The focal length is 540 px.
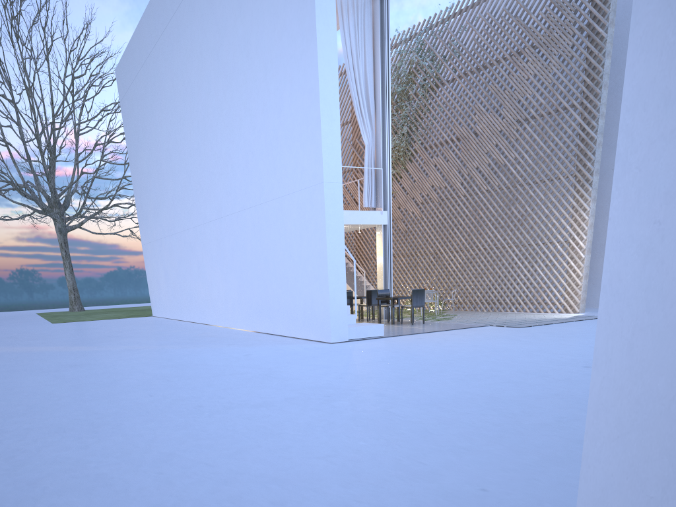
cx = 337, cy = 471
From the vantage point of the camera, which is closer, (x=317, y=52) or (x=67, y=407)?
(x=67, y=407)

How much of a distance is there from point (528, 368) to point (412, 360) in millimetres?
868

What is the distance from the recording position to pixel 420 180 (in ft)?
28.9

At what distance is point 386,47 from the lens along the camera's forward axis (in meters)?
6.63

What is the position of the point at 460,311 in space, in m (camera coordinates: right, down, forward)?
(1.94, -2.54, 8.60)

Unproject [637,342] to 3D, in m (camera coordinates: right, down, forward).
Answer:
(0.35, -0.15, 0.63)

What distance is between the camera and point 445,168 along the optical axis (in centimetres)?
837

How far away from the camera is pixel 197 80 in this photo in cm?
674

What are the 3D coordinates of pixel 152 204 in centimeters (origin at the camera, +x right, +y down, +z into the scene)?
(-329, -475, 965)

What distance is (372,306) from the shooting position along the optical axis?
25.1 ft

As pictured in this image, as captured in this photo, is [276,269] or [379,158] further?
[379,158]

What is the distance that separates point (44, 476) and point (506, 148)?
26.0 feet

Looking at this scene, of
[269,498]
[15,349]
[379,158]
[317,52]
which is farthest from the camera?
[379,158]

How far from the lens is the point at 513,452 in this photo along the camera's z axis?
1.88m

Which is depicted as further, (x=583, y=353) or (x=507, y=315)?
(x=507, y=315)

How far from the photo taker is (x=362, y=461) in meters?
1.86

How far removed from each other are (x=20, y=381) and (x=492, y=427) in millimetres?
3399

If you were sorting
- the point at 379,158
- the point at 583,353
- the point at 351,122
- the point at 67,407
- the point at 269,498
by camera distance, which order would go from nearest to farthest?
the point at 269,498 < the point at 67,407 < the point at 583,353 < the point at 379,158 < the point at 351,122

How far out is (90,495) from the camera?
167cm

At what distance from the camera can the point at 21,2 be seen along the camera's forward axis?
13.4 m

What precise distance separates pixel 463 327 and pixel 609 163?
374 centimetres

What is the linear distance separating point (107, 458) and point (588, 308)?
7.91 m

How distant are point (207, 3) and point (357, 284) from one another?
16.1 ft
